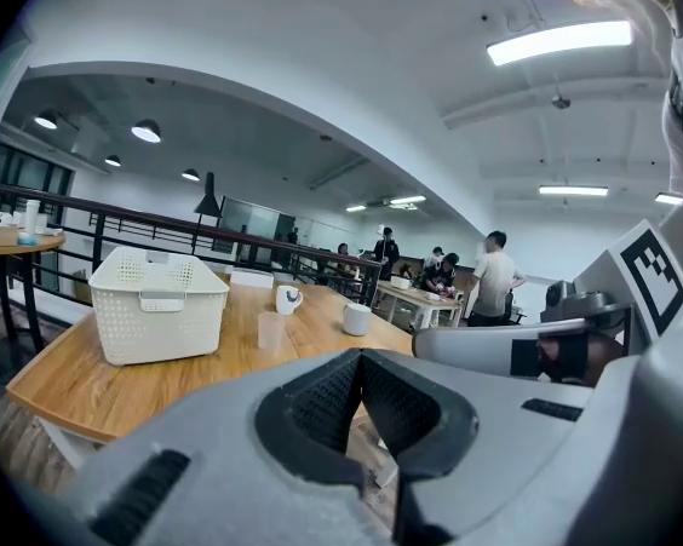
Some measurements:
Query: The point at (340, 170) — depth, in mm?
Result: The point at (340, 170) sits about 4363 mm away.
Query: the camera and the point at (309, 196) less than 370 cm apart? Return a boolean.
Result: False
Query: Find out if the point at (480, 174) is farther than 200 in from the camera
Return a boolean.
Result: False
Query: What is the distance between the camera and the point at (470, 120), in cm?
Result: The point at (470, 120) sits about 171.3 cm away.
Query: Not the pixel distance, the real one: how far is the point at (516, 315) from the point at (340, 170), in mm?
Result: Straight line: 5339 mm.
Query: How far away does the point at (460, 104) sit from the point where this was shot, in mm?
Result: 1653 mm.
